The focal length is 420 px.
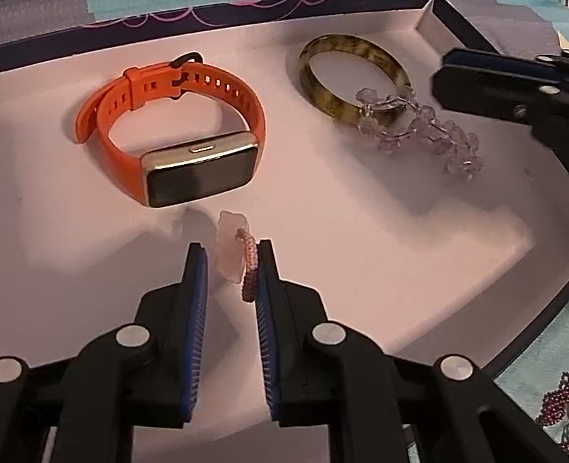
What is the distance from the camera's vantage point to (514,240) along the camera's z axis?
18.6 centimetres

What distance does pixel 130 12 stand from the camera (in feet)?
0.716

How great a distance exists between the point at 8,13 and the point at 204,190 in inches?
6.85

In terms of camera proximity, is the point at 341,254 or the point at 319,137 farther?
the point at 319,137

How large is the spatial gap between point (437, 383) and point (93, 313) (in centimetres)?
10.4

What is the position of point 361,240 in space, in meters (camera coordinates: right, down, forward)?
(0.031, 0.004, 0.165)

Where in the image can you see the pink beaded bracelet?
(249,267)

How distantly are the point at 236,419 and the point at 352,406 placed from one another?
68 millimetres

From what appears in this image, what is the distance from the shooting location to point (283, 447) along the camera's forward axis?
0.403 ft

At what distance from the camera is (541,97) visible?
0.121 metres

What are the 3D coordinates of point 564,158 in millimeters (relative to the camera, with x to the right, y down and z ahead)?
(94, -18, 115)

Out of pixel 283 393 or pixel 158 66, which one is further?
pixel 158 66

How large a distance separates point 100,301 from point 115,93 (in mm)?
81

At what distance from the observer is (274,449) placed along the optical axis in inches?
4.81

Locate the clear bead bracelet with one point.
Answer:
(424, 132)

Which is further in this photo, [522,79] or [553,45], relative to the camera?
[553,45]

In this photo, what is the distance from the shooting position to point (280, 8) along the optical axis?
18.6 cm

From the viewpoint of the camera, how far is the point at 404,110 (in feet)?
0.621

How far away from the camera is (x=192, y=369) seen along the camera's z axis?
0.257 ft
